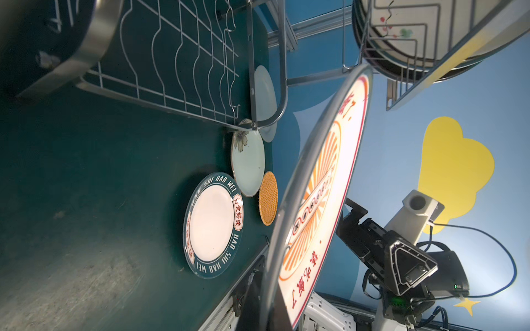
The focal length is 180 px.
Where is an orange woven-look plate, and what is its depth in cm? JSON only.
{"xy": [268, 197], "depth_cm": 66.5}
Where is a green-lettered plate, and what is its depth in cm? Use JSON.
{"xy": [214, 227], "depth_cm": 39.0}
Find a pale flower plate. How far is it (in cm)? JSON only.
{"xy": [248, 166], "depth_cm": 52.9}
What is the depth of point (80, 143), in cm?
19.0
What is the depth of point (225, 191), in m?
0.417
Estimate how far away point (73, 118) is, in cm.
18.4
